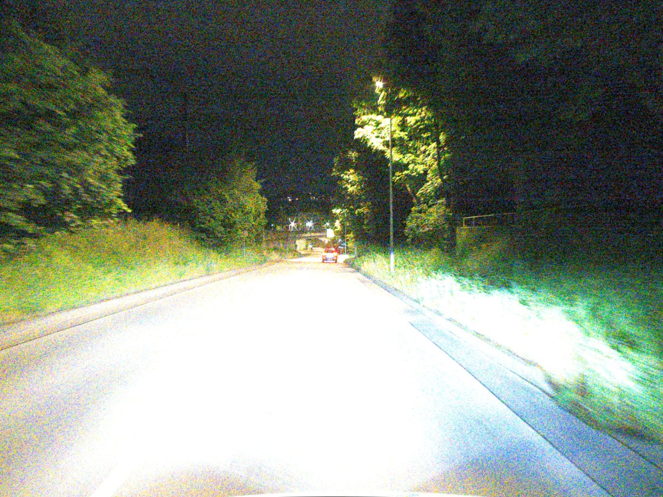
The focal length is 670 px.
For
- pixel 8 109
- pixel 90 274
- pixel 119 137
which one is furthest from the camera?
pixel 90 274

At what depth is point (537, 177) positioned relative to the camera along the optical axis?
33.0 metres

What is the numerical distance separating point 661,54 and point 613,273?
390 centimetres

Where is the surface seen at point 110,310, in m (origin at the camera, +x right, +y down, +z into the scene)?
(-5.19, 1.39, 15.72)

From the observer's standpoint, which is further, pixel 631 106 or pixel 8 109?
pixel 631 106

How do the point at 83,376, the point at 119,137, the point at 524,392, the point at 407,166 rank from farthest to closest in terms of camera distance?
the point at 407,166 → the point at 119,137 → the point at 83,376 → the point at 524,392

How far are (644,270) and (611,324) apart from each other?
119 inches

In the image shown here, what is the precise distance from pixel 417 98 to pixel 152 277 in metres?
11.4

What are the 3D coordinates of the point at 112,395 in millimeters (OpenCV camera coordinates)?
(-2246, 1440, 6868)

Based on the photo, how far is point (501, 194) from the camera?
41109 millimetres

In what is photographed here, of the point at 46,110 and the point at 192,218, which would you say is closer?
the point at 46,110

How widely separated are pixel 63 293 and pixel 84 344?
4.64 meters

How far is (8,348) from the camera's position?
10.0 m

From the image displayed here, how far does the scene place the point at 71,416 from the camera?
6086mm

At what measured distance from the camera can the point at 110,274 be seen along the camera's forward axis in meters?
19.8

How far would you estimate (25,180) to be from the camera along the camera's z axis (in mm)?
14001

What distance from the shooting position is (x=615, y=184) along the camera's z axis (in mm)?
25493

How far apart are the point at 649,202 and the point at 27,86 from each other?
774 inches

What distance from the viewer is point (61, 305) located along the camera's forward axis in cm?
1360

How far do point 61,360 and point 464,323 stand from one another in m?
6.71

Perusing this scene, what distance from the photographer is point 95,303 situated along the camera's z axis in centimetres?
1556

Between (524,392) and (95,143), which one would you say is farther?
(95,143)

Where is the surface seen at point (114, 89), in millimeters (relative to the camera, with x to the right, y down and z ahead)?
(-5751, -4030, 17748)
